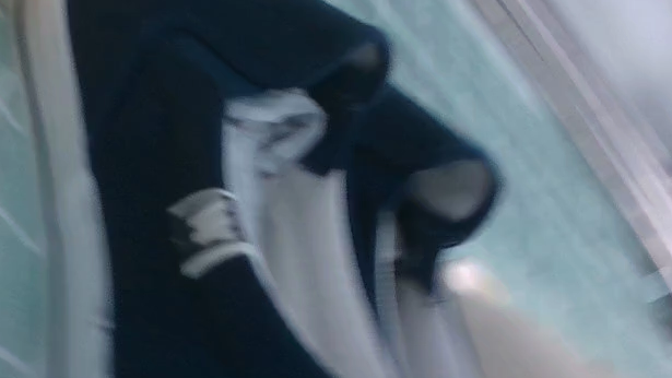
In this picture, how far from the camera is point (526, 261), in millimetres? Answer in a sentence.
Measured from the camera, point (526, 261) is 590mm away.
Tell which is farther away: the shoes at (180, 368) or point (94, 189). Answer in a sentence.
Depth comparison of the shoes at (180, 368) and point (94, 189): the farther is point (94, 189).
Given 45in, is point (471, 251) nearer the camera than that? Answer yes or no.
yes
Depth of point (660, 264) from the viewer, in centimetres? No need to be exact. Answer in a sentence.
Point (660, 264) has a depth from the camera of 83cm.
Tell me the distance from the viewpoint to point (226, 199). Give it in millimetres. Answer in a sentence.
The estimated depth of point (226, 199) from the camera is 237mm.
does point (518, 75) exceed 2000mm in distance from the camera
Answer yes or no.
no
